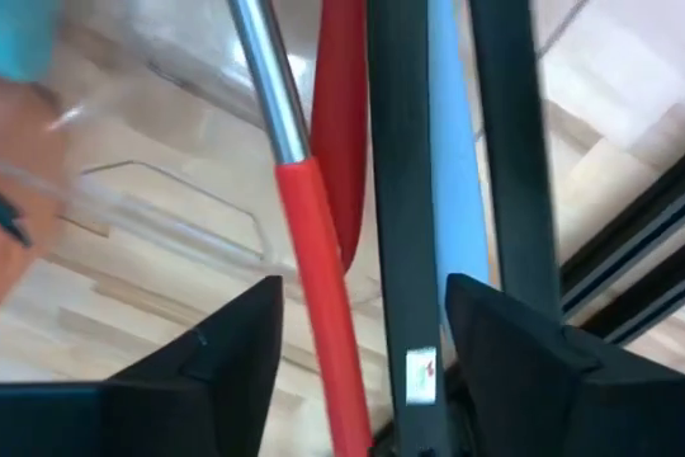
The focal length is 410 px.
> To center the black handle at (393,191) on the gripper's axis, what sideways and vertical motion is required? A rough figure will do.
Right 1 cm, up 2 cm.
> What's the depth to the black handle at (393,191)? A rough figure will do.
13 cm.
